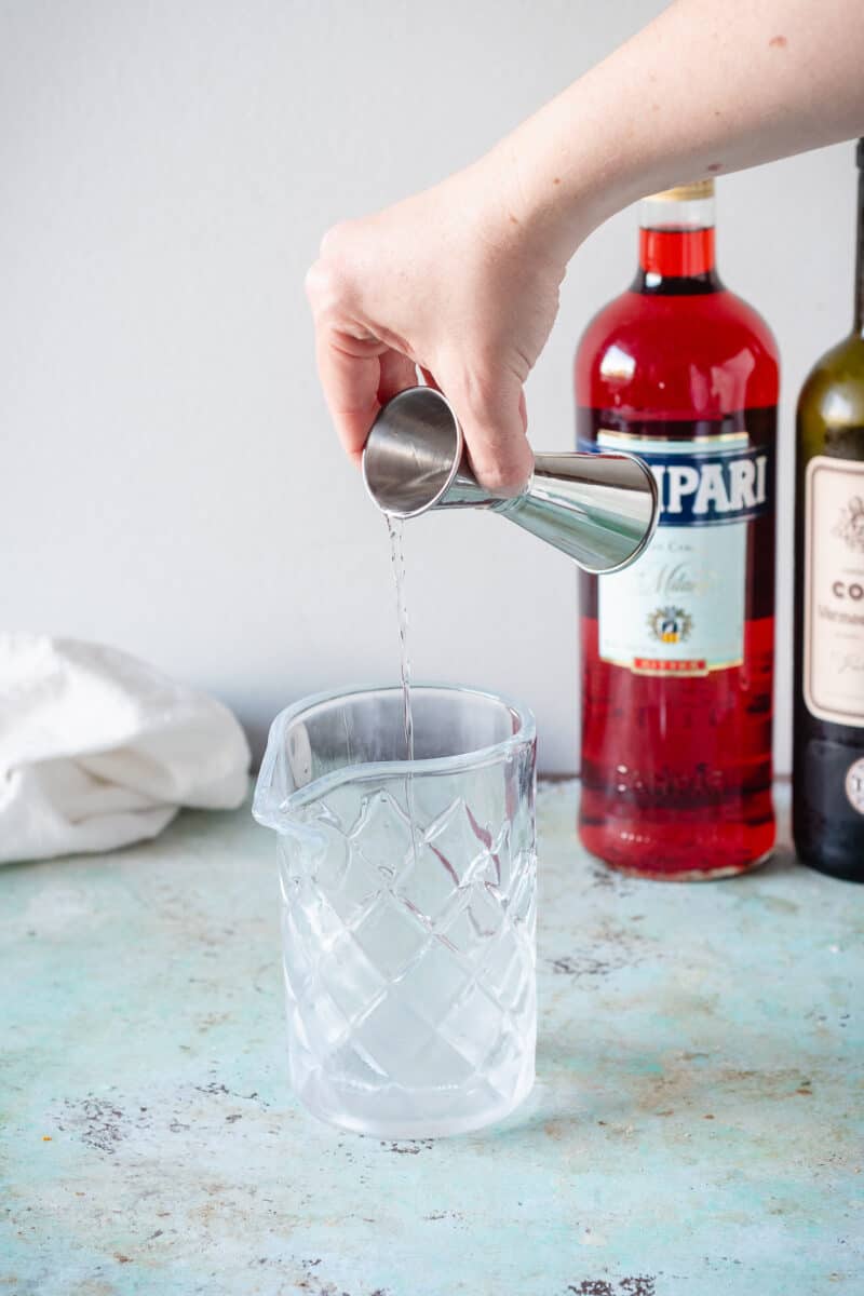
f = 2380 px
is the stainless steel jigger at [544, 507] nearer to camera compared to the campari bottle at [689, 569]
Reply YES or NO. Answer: YES.
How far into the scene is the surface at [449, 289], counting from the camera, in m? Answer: Approximately 0.781 m.
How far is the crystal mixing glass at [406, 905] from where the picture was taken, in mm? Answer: Approximately 832 mm.
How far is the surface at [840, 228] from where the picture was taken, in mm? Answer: Approximately 1067 mm.
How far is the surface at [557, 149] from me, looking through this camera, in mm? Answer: Approximately 757 mm.
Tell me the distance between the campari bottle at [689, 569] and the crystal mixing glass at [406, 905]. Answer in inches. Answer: Approximately 8.9 in.
